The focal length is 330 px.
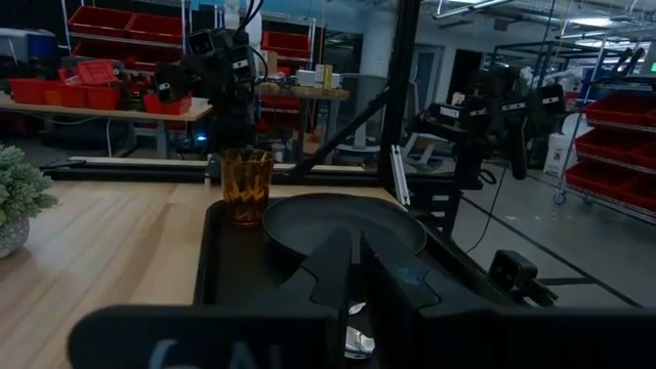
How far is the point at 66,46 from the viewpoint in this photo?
4.170 metres

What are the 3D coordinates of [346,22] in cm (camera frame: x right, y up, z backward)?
(24.5, 244.7, -488.1)

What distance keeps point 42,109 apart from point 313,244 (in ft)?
8.109

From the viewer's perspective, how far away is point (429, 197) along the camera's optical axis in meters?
0.833

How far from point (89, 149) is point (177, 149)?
0.759 meters

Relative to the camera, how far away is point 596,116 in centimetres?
303.2

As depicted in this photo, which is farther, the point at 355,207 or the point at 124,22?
the point at 124,22

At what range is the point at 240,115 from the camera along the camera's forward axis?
0.671 meters

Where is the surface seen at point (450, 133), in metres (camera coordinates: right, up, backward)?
(0.290, 0.130, -0.799)

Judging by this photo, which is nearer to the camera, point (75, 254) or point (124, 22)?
point (75, 254)

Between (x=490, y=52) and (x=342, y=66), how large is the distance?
234.8 cm

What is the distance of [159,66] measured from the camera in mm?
531

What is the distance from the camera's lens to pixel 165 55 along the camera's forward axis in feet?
13.745

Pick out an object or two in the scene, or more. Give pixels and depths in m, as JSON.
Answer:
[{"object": "cup", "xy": [246, 185], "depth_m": 0.534}]

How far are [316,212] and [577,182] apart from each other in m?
3.584

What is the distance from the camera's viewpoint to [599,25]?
4.196 metres

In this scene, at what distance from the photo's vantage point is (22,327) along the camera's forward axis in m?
0.303

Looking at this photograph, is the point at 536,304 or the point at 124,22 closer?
the point at 536,304
